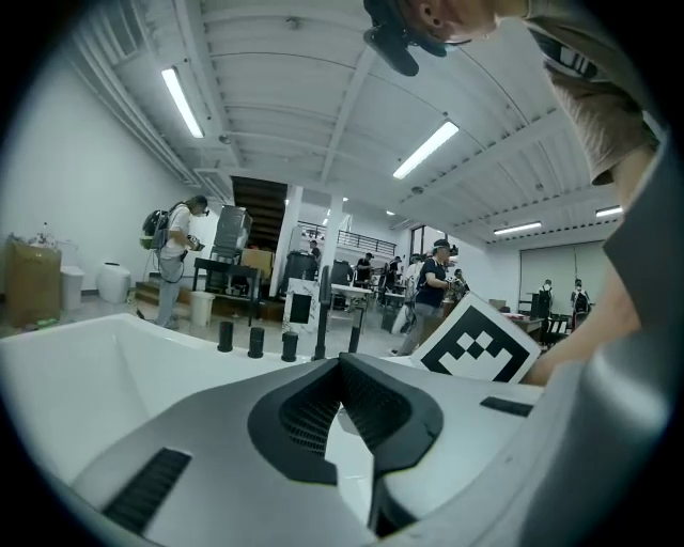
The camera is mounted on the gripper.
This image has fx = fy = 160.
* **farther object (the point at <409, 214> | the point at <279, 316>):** point at <409, 214>
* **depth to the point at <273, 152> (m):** 2.35
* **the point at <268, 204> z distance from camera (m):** 3.54
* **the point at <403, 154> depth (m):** 2.12
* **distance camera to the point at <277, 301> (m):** 2.94
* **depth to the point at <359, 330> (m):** 0.52
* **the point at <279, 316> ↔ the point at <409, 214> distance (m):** 3.71
